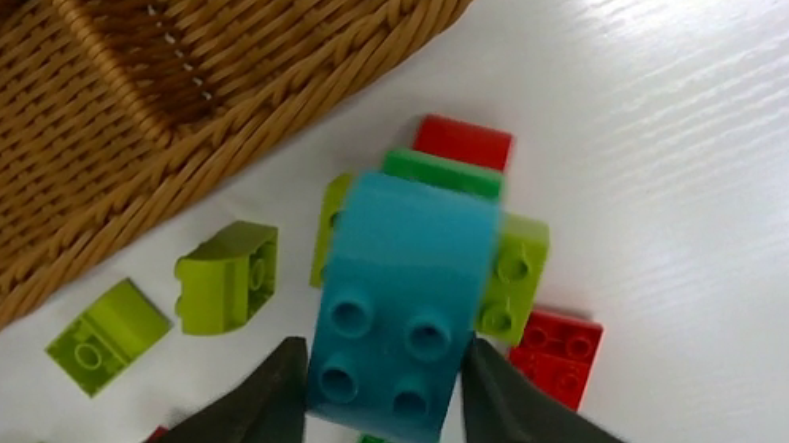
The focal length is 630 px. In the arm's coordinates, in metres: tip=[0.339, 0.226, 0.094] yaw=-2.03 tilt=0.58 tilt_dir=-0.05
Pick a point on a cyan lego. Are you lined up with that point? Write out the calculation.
Cyan lego: pixel (392, 297)
Where the gripper would land: (384, 350)
Gap right in the image ≈ 0.005 m
Gap up in the image ≈ 0.021 m
Image right, in the arm's axes = (cos(yaw), sin(yaw)) = (cos(-2.03), sin(-2.03)) = (-0.443, -0.896)
Image up, in the arm's axes = (-sin(yaw), cos(yaw)) = (0.896, -0.443)
Move = gap right × image right + gap up × image up = 0.005 × (-0.443, -0.896) + 0.021 × (0.896, -0.443) = (0.017, -0.014) m
Goal = tip + move = (0.339, 0.226) + (0.017, -0.014) = (0.356, 0.212) m
Distance to move = √(0.017² + (-0.014)²) = 0.022 m
Lined up (within 0.02 m)? 0.022 ≥ 0.02, so no
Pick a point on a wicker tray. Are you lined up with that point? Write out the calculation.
Wicker tray: pixel (273, 15)
Where the gripper would land: (384, 350)
Gap right in the image ≈ -0.066 m
Gap up in the image ≈ 0.080 m
Image right, in the arm's axes = (cos(yaw), sin(yaw)) = (cos(-2.03), sin(-2.03)) = (-0.443, -0.896)
Image up, in the arm's axes = (-sin(yaw), cos(yaw)) = (0.896, -0.443)
Move = gap right × image right + gap up × image up = -0.066 × (-0.443, -0.896) + 0.080 × (0.896, -0.443) = (0.101, 0.024) m
Goal = tip + move = (0.339, 0.226) + (0.101, 0.024) = (0.440, 0.250) m
Distance to move = √(0.101² + 0.024²) = 0.104 m
Lined up (within 0.02 m)? 0.104 ≥ 0.02, so no
